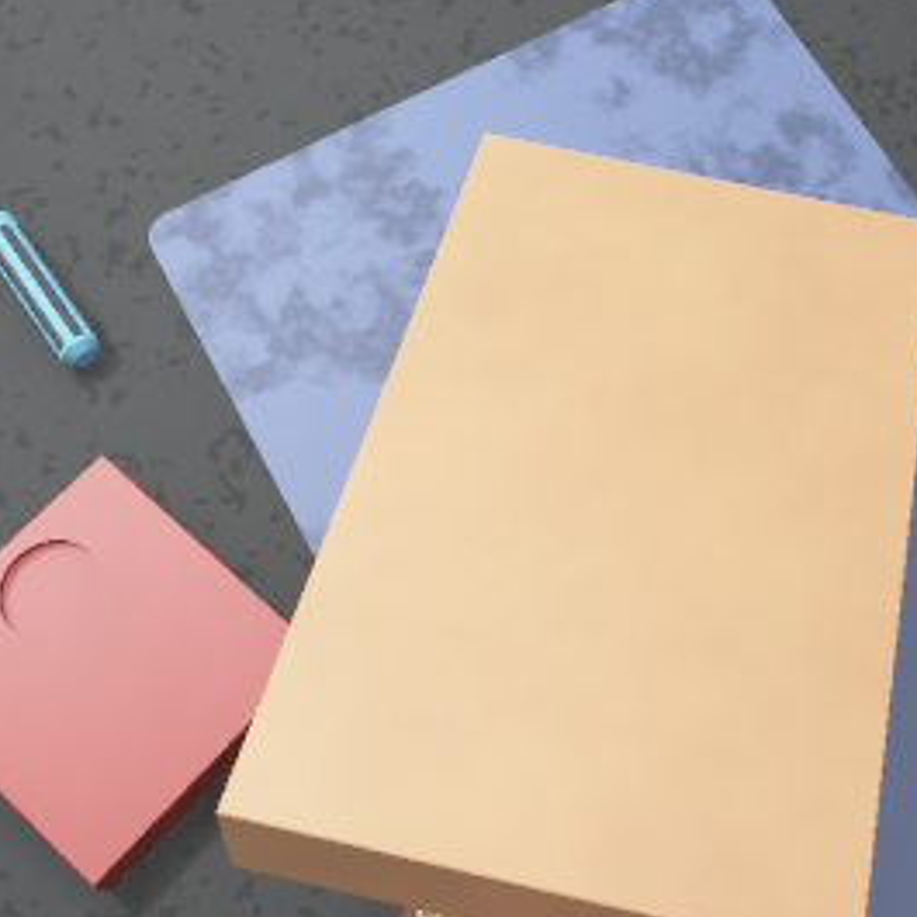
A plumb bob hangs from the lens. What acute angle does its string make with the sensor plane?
69 deg
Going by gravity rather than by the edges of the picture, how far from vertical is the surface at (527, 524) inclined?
74 deg
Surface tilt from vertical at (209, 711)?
90 deg
